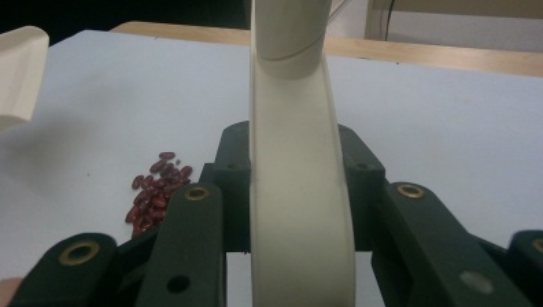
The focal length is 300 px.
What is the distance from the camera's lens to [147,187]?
26.0 cm

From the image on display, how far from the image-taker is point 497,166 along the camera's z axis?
0.784 feet

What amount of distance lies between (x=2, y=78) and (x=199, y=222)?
0.327 meters

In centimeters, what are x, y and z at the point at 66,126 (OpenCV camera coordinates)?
(-24.4, -3.2, 34.5)

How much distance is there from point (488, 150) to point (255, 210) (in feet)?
0.845

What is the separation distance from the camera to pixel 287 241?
7.2 centimetres

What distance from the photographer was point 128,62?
1.497ft

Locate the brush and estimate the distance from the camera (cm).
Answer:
(299, 156), 8.2 cm

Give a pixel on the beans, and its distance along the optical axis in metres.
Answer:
(155, 193), 0.245 metres

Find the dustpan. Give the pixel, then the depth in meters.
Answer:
[4, 81], 0.265 meters

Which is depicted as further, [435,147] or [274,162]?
[435,147]

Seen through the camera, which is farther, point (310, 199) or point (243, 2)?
point (243, 2)

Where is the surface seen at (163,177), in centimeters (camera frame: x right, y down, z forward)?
(-9.6, 2.1, 26.4)

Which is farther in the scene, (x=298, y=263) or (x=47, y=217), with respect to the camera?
(x=47, y=217)

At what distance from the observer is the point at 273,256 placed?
71mm

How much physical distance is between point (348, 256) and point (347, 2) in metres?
2.769

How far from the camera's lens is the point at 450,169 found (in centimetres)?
24.2

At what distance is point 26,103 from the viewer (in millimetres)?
223

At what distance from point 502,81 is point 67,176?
455 millimetres

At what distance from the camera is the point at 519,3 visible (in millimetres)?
1118
